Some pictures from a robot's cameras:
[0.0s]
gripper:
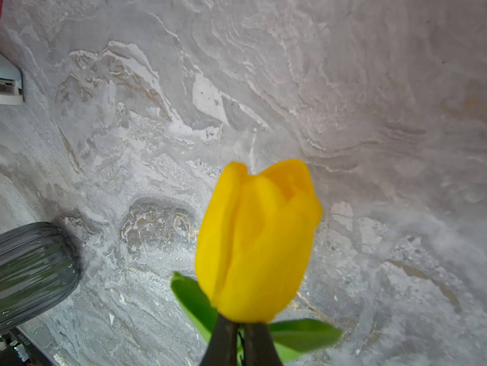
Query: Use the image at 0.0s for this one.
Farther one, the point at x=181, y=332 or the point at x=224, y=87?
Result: the point at x=181, y=332
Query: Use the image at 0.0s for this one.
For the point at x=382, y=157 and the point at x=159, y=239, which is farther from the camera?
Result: the point at x=159, y=239
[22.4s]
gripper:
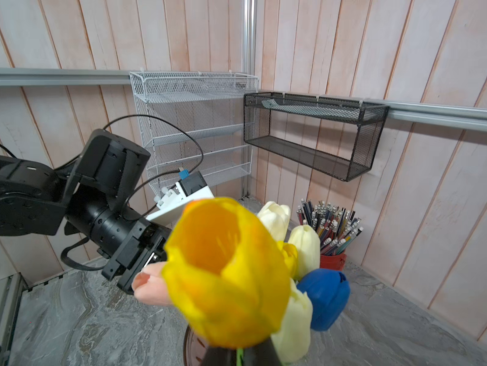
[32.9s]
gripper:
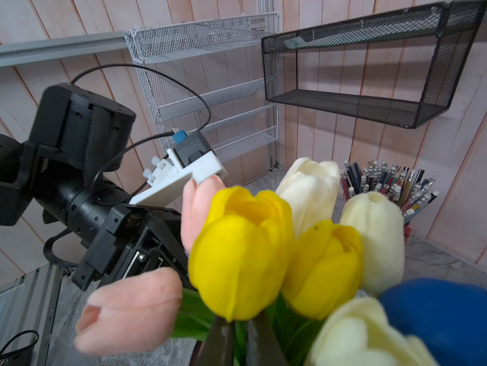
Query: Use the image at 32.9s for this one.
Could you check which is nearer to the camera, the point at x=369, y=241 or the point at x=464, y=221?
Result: the point at x=369, y=241
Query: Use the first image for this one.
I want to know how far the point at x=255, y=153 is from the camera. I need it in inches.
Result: 5.3 in
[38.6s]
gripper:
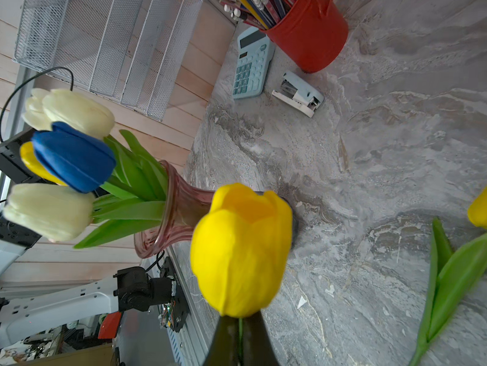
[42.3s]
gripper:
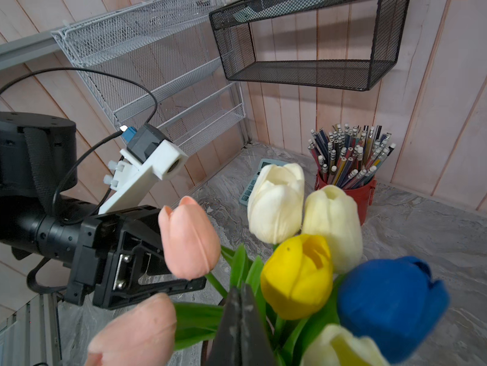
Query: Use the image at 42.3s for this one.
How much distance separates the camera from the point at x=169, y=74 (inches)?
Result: 22.1 in
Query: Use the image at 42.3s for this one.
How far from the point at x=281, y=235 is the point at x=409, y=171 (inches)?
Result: 19.8 in
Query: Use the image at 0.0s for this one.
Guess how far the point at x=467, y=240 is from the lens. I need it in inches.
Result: 3.9 in
